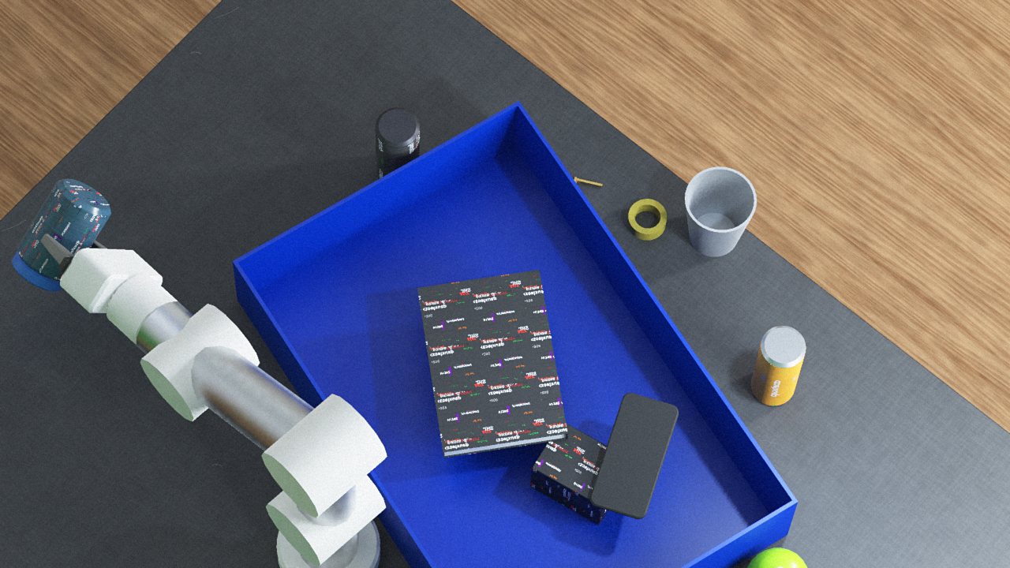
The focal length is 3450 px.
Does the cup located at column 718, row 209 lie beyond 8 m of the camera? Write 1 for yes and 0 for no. 0
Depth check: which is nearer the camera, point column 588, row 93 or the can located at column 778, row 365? the can located at column 778, row 365
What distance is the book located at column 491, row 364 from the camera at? approx. 4.06 m
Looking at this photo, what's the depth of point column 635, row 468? approx. 4.01 m
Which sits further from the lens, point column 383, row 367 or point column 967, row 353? point column 967, row 353
